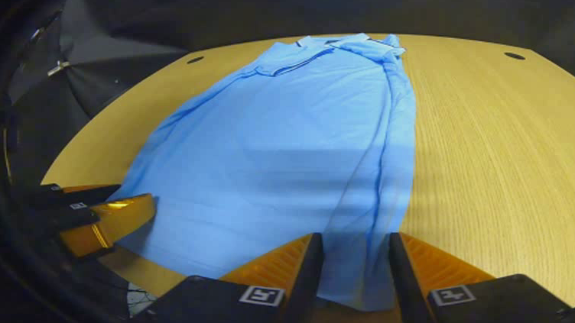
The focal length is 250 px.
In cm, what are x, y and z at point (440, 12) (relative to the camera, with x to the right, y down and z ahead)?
(38.2, -46.3, 44.5)

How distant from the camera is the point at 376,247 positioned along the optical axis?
136 mm

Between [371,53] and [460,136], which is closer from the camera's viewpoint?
[460,136]

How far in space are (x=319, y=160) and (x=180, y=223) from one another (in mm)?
137

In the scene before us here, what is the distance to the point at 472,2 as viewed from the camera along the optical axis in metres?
0.373

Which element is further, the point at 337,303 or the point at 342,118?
the point at 342,118

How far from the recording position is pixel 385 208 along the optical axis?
0.503 ft

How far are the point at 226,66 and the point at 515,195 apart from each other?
1.873ft

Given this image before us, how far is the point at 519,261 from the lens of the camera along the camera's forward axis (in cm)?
9.2

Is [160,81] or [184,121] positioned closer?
[184,121]

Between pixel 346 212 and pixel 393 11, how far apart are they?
63.8cm

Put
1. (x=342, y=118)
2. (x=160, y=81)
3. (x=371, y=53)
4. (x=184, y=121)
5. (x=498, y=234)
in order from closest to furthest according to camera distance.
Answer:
1. (x=498, y=234)
2. (x=342, y=118)
3. (x=184, y=121)
4. (x=371, y=53)
5. (x=160, y=81)

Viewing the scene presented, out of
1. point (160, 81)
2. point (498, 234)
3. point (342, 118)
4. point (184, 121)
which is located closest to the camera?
point (498, 234)

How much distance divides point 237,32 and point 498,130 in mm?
764

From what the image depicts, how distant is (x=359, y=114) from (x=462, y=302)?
0.233 metres

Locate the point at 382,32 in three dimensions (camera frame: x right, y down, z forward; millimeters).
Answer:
(249, -419, 564)

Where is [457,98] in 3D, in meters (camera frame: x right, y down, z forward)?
(0.217, -0.093, 0.250)

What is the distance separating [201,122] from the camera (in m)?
0.305

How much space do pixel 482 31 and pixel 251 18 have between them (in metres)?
0.704

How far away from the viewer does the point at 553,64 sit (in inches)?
11.99

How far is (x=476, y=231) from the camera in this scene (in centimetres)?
12.3

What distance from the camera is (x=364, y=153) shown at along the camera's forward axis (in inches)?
8.00

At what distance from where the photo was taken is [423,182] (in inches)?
6.62
